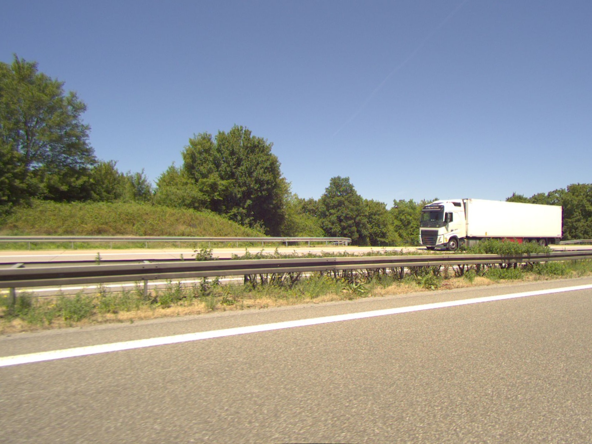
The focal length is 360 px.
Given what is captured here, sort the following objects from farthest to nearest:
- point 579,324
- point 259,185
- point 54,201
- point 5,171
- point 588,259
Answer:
point 259,185, point 54,201, point 5,171, point 588,259, point 579,324

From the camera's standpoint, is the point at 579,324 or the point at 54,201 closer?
the point at 579,324

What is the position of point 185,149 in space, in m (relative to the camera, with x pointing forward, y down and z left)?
(40.80, -7.64, 11.99)

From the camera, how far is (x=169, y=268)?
708 cm

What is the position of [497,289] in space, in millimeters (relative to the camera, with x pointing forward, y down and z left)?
(8406, 1554, -4815)

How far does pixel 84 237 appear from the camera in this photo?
882 inches

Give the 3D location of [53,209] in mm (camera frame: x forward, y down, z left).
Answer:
(26812, -830, 17023)

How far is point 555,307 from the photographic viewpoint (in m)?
6.53

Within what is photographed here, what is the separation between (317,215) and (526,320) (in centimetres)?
6435

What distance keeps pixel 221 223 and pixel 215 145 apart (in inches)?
423

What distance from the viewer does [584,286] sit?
893 centimetres

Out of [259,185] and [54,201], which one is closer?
[54,201]

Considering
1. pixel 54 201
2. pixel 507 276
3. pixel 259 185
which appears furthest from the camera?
pixel 259 185

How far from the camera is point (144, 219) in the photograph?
96.8ft

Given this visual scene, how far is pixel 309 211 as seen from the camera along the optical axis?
74625 millimetres

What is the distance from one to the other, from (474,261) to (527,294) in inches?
144

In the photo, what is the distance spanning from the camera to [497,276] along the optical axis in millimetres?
10385

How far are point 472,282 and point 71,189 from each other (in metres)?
30.5

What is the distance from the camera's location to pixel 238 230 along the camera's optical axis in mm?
32163

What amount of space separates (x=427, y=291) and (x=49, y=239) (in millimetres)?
25048

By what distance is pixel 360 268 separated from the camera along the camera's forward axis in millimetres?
9601

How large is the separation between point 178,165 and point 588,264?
46888 millimetres
